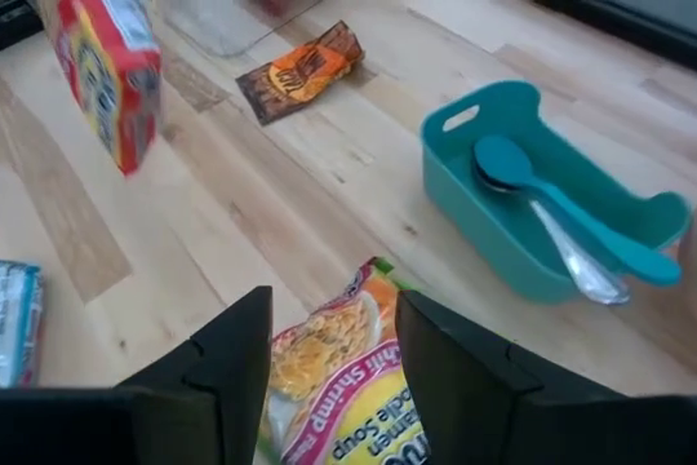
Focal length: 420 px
Give an estimate of the overall length of the orange snack wrapper at (287, 83). Measure in cm. Leave out the unit. -> 11.9
please estimate depth for the orange snack wrapper at (287, 83)
Measure in cm. Leave out the unit. -> 42.4
